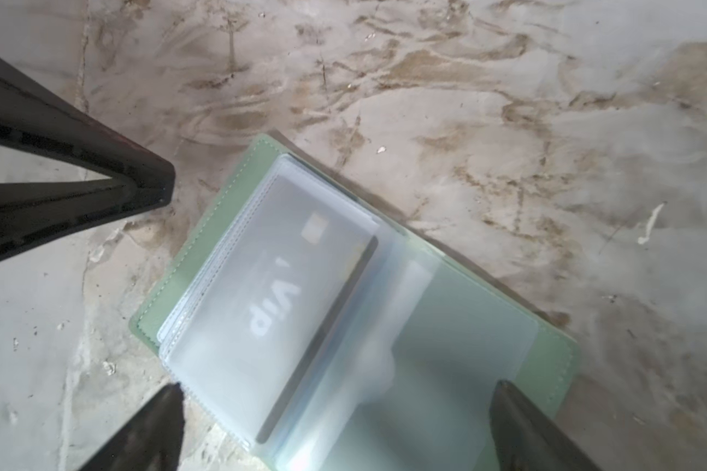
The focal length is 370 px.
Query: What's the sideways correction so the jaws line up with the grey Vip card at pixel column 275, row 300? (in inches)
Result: About 0.9 in left, I think.
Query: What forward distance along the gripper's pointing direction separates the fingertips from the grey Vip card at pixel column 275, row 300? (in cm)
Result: The grey Vip card at pixel column 275, row 300: 5.4 cm.
